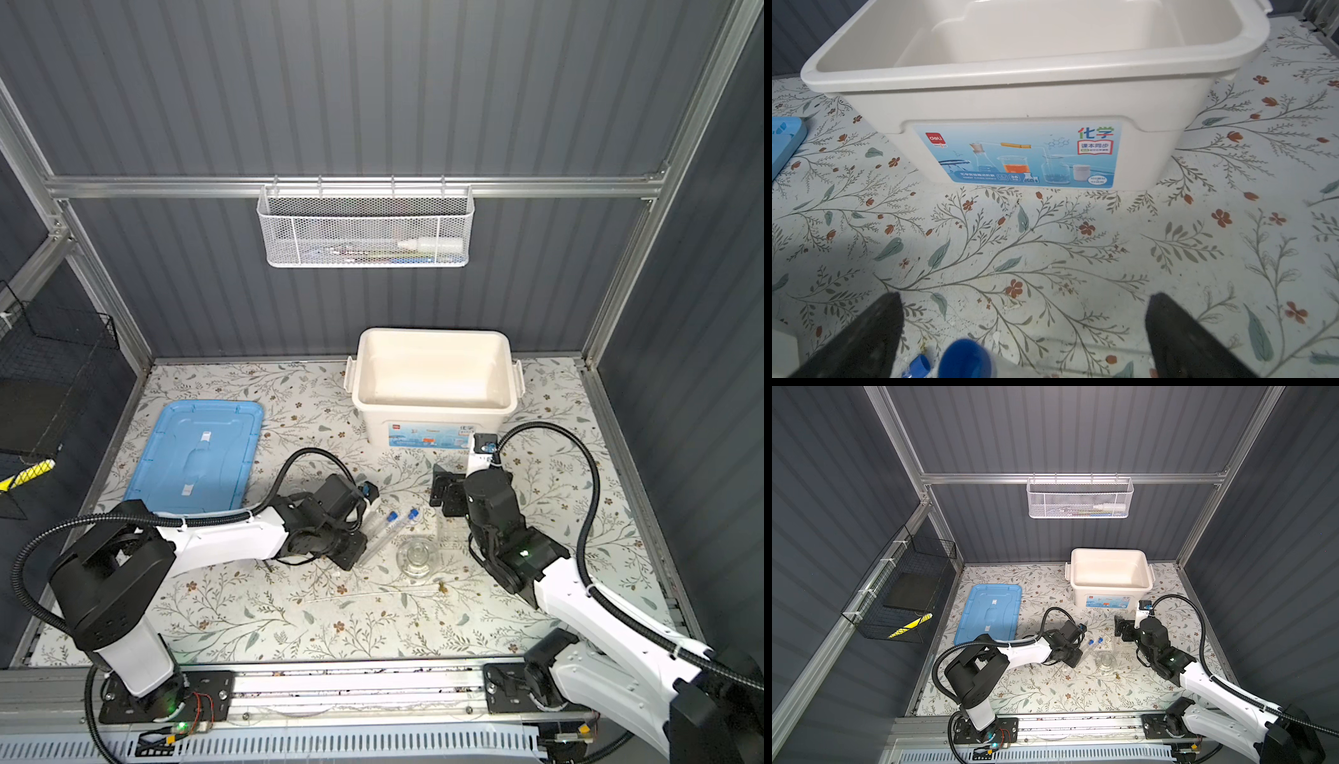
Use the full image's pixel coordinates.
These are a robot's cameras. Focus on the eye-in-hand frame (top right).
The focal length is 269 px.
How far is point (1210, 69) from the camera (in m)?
0.142
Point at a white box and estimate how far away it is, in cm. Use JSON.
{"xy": [1030, 78], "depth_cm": 16.3}
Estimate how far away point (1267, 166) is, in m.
0.279
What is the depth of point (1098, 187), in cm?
28.1
